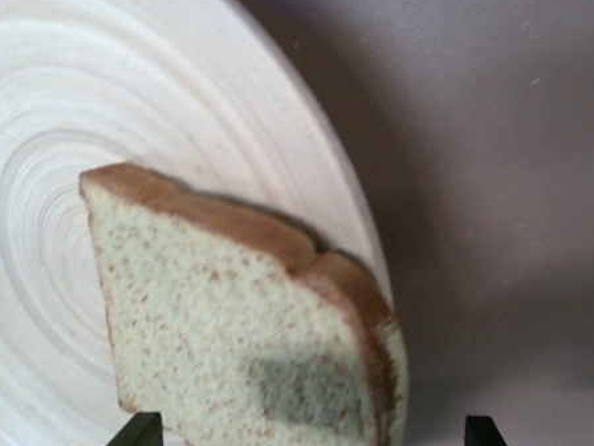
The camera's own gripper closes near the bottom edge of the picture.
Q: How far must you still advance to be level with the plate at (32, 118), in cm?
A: 6.6 cm.
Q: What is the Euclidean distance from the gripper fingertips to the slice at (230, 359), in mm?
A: 40 mm.
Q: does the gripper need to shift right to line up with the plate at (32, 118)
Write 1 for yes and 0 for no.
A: 0
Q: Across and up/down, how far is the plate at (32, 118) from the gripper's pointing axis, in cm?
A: 12.4 cm left and 10.4 cm up.
